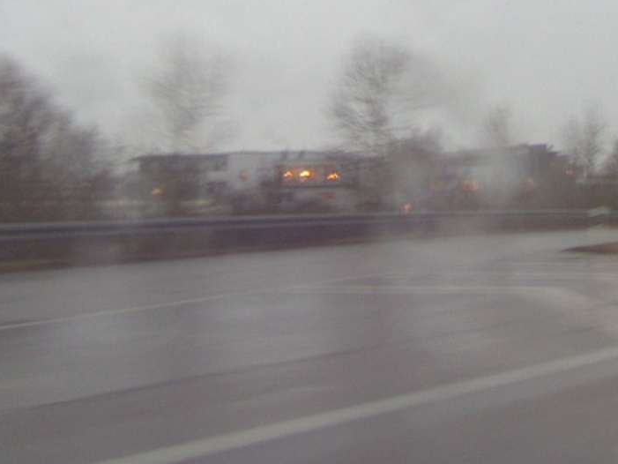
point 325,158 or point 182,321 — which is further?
point 325,158

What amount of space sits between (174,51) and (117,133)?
2991 mm

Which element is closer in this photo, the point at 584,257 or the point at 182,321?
the point at 182,321

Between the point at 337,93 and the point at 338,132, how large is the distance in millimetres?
1949

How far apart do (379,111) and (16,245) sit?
607 inches

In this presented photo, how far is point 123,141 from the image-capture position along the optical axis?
974 inches

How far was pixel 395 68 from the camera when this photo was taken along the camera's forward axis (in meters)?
31.6

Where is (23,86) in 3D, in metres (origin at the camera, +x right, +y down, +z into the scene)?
(-13.44, -6.60, 40.34)

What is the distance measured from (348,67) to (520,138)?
1184 centimetres

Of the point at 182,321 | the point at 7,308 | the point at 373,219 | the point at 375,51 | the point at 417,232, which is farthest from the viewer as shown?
the point at 375,51

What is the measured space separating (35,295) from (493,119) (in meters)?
31.1

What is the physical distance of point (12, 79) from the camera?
39991mm

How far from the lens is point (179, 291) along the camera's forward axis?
1234cm

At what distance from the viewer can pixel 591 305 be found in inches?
441

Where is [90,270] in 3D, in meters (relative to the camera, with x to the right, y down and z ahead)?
(-3.79, 0.63, 15.05)

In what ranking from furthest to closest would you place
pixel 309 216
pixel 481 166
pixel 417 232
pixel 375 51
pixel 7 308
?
pixel 481 166, pixel 375 51, pixel 417 232, pixel 309 216, pixel 7 308

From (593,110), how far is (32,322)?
143 ft

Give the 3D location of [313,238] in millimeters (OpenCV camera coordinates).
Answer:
(100, 154, 24092)

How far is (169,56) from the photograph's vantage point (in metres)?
23.5

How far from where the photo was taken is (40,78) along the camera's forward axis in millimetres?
40711

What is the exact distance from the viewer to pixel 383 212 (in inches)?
1048

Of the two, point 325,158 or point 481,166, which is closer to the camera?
point 325,158

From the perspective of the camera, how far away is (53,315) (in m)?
10.1
